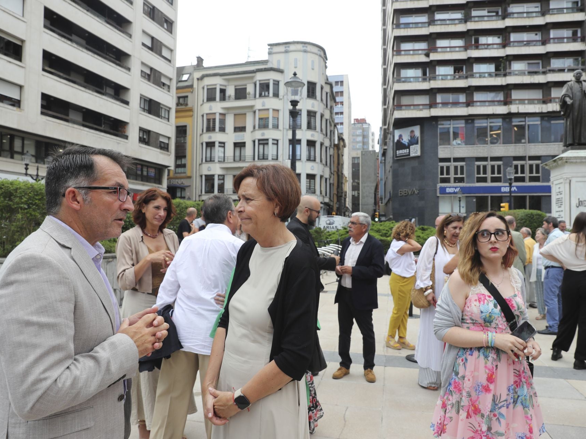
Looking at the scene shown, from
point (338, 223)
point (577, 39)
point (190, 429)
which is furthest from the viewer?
point (577, 39)

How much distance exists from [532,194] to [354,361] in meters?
40.8

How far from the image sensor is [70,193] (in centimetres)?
174

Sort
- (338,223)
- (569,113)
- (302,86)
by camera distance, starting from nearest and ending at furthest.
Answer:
1. (302,86)
2. (569,113)
3. (338,223)

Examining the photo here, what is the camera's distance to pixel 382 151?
251ft

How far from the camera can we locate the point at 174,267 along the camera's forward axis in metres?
3.30

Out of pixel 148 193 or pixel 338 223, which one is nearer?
pixel 148 193

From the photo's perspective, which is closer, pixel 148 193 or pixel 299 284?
pixel 299 284

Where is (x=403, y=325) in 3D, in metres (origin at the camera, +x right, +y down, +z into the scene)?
(1.87, 1.80, 6.92)

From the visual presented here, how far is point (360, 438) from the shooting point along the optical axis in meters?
3.78

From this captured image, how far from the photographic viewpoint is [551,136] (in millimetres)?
39871

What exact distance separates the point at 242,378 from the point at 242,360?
0.09 meters

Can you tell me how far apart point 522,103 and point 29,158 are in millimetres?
41096

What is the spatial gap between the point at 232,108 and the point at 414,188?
21.7 metres

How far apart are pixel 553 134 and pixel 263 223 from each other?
46468mm

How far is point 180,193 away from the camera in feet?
159

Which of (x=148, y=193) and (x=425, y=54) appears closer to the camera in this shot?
(x=148, y=193)

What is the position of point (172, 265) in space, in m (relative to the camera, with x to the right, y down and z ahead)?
(-0.96, 0.36, 3.31)

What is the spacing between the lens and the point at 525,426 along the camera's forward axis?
2583 millimetres

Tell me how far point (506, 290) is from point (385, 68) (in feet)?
220

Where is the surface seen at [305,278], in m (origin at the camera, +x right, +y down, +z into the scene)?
(0.06, 0.30, 2.06)

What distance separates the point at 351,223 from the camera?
5.77 metres

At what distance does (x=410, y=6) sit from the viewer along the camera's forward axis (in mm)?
42202
